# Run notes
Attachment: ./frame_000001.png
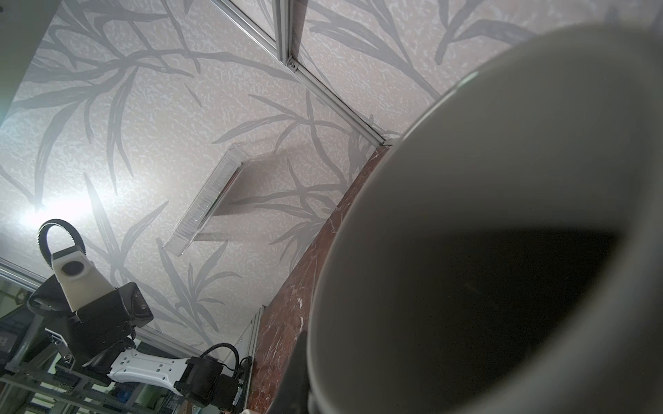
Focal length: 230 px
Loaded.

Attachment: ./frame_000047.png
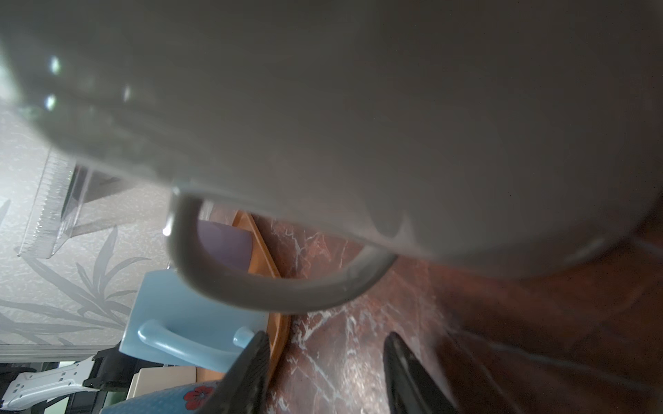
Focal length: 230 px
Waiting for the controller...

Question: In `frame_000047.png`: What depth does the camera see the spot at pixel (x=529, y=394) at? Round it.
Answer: It's roughly 0.07 m from the lens.

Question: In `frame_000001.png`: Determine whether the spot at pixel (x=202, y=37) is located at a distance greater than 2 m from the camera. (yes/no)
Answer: No

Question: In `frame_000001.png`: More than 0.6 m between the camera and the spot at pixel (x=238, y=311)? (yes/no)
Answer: Yes

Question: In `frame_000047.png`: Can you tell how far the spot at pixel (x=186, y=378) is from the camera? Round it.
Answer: It's about 0.36 m away.

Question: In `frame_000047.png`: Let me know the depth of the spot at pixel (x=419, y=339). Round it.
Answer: The camera is 0.10 m from the spot at pixel (x=419, y=339).

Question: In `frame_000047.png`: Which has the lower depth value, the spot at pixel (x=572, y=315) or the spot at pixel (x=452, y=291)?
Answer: The spot at pixel (x=572, y=315) is closer to the camera.

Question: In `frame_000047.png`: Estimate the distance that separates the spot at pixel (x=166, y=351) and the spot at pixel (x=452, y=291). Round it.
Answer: Around 0.19 m.

